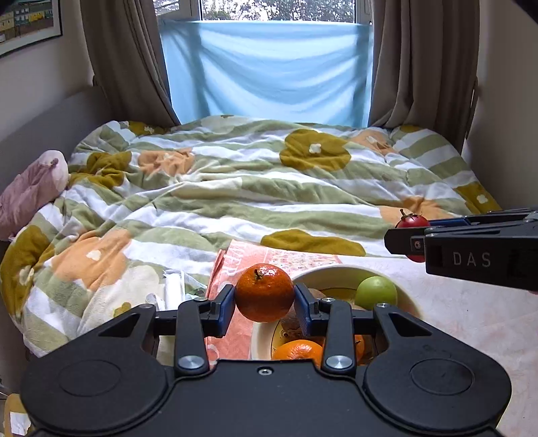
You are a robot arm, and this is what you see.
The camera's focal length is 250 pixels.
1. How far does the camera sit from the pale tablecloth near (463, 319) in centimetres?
25.2 cm
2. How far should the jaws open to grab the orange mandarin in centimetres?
3.3 cm
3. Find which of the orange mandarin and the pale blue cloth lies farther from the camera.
the pale blue cloth
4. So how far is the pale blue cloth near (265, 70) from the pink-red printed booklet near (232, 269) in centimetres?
125.2 cm
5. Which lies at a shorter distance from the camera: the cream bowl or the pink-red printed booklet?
the cream bowl
